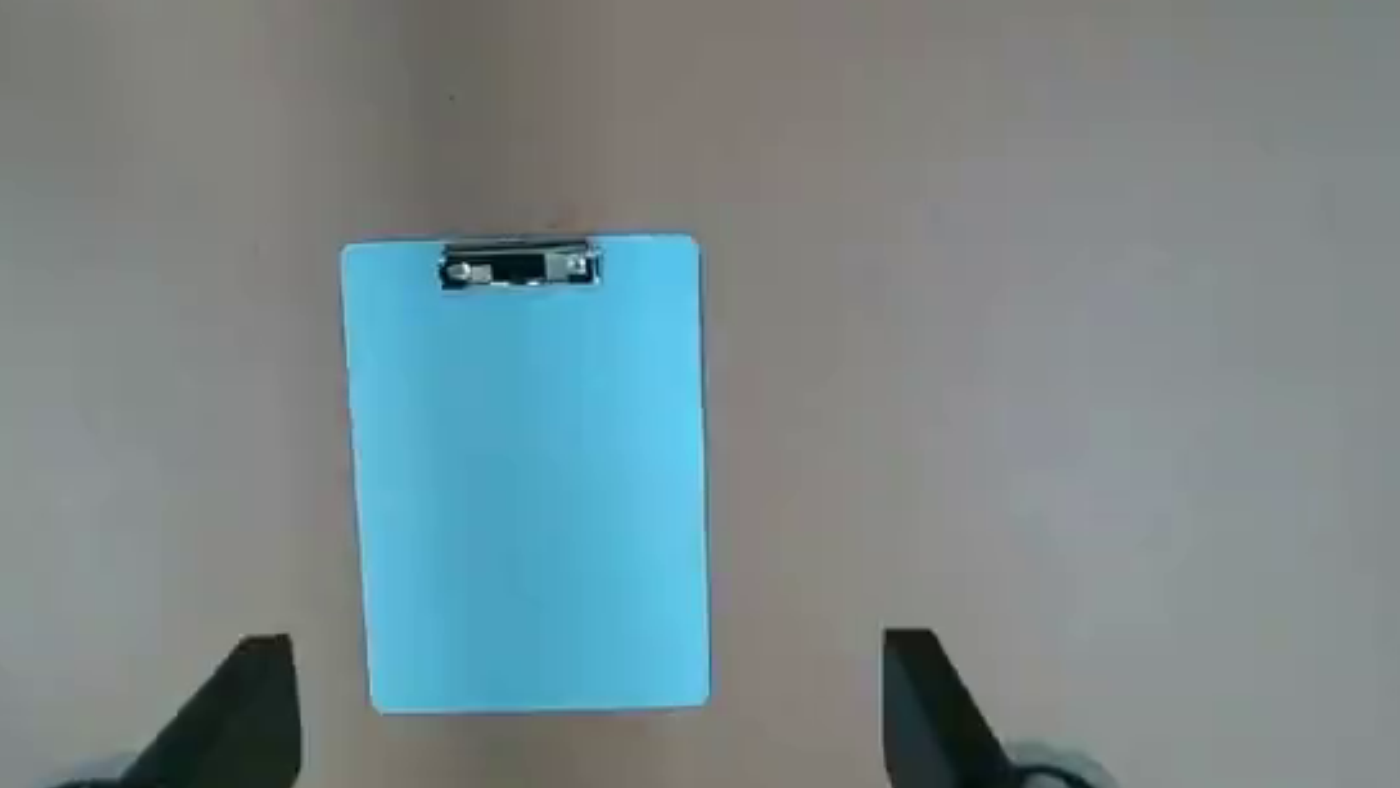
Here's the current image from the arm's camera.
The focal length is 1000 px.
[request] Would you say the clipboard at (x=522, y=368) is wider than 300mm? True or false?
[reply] False
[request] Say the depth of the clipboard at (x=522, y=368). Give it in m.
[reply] Approximately 0.626m
